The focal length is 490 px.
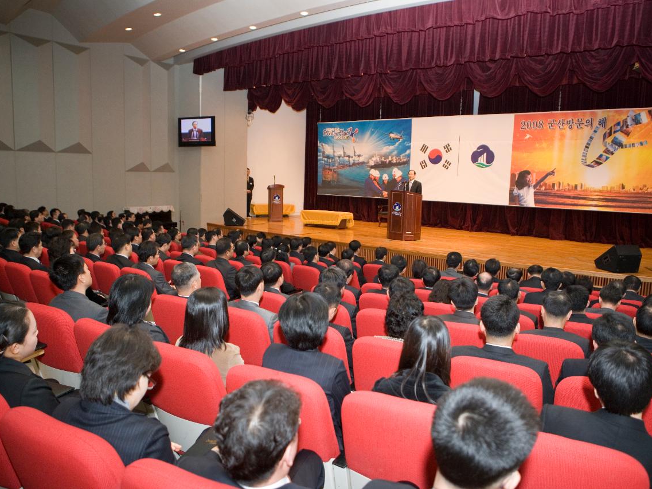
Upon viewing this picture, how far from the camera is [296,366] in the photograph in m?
2.07

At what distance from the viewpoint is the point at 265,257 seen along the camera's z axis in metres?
4.97

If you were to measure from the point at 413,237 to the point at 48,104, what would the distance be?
7639 mm

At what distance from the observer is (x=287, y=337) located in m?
2.14

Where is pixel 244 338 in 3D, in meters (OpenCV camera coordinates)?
(-0.46, 0.53, 2.74)

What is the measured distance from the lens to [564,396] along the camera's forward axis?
2078mm

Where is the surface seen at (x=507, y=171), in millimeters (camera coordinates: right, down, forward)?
(3984, -1596, 10680)

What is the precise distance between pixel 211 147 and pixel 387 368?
10.2 m

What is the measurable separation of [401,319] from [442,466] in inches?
56.0

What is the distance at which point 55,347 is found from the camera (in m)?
2.40

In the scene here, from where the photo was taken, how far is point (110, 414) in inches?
58.4

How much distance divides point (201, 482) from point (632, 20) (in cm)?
755

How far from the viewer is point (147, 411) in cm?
224

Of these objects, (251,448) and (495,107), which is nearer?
(251,448)

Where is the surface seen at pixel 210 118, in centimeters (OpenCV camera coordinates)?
(-257, -282, 1090)

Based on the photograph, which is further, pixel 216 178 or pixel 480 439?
pixel 216 178

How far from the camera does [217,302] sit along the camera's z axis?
89.5 inches

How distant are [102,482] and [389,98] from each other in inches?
501

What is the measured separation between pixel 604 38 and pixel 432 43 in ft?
7.99

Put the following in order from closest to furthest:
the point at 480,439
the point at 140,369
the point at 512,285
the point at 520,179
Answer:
the point at 480,439 → the point at 140,369 → the point at 512,285 → the point at 520,179

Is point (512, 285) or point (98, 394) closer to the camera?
point (98, 394)

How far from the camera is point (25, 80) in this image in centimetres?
930

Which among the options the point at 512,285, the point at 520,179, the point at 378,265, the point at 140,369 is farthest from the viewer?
the point at 520,179
